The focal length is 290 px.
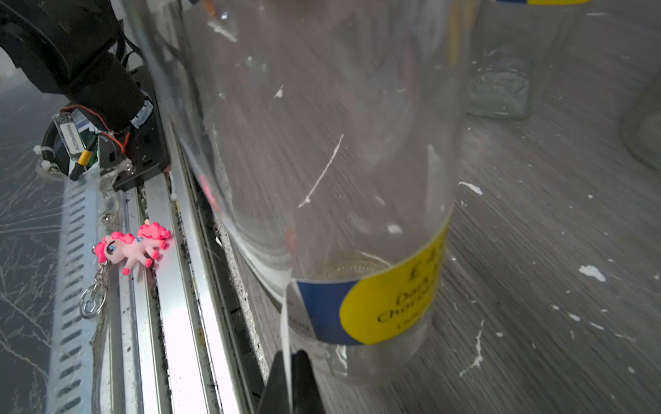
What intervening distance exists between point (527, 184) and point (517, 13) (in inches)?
3.84

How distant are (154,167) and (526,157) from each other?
1.017ft

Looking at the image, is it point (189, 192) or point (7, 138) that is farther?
point (7, 138)

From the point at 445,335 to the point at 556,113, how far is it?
179mm

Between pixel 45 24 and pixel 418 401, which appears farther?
pixel 45 24

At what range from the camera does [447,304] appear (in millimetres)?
180

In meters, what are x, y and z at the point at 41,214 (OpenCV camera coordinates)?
(-0.294, 0.007, 0.257)

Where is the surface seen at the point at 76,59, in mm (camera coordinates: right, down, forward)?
(-207, -112, 207)

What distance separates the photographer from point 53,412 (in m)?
0.17

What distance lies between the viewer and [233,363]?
0.592 ft

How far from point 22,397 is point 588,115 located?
441mm

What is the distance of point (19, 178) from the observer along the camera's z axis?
291 millimetres

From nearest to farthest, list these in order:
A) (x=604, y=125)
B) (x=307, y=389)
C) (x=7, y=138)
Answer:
(x=307, y=389) → (x=604, y=125) → (x=7, y=138)

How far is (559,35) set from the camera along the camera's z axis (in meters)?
0.19

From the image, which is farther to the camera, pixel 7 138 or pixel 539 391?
pixel 7 138

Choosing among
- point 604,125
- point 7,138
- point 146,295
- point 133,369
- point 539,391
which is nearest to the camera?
point 539,391

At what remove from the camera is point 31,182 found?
0.928 feet

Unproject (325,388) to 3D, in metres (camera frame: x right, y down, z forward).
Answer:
(-0.004, 0.095, 0.166)

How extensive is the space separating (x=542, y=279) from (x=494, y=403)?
69mm

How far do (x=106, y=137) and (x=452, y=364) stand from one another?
0.34 m

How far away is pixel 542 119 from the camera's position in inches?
9.25

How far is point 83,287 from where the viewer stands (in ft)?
0.70

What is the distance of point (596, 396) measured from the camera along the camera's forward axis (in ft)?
0.51
